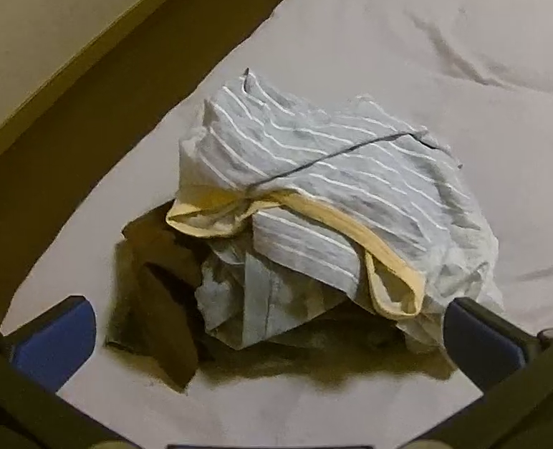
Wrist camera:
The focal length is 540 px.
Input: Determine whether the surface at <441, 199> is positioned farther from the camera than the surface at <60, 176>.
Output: No.
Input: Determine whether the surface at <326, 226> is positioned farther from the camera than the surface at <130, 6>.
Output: No.
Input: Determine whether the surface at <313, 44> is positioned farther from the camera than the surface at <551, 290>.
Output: Yes.
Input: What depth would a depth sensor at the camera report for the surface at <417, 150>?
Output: Approx. 53.2 centimetres.
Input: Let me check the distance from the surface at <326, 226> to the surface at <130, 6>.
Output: Approx. 158.0 centimetres.
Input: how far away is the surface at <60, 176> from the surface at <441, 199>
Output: Approx. 135.6 centimetres.
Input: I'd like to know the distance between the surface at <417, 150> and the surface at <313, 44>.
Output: Approx. 34.0 centimetres.
